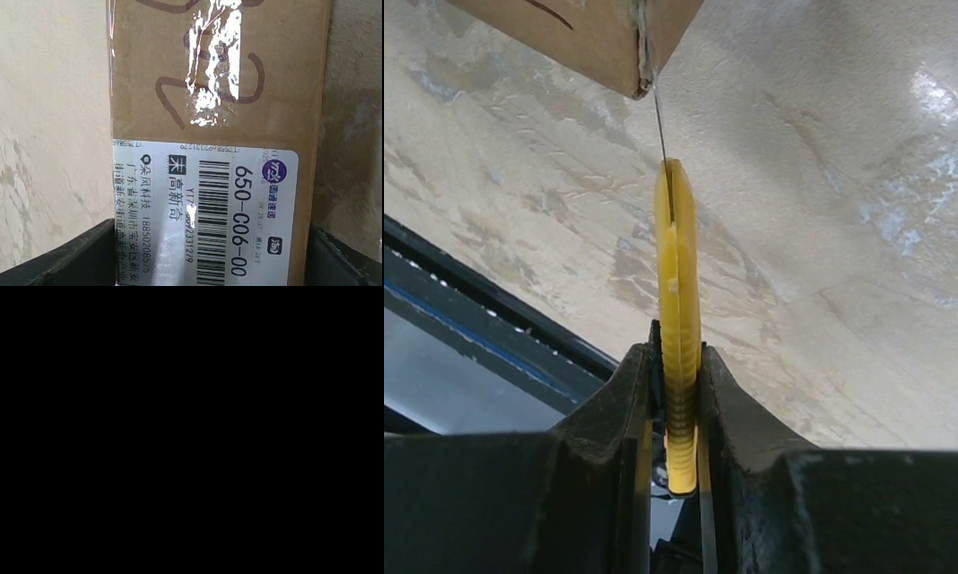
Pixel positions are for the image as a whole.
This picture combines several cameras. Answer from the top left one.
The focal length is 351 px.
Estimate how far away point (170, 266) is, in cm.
12.7
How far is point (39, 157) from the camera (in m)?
0.359
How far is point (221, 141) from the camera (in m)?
0.116
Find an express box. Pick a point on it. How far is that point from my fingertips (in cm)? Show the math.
Where the fingertips would meet: at (211, 228), depth ≈ 14.8 cm
Express box: at (217, 133), depth ≈ 11.6 cm
Forward = object depth − fingertip depth = 11.6 − 14.8 = -3.2 cm
Right of the fingertips ≈ 0.4 cm
Down from the fingertips ≈ -3.7 cm
Total distance = √(forward² + right² + down²) = √((-3.2)² + 0.4² + (-3.7)²) = 4.9 cm
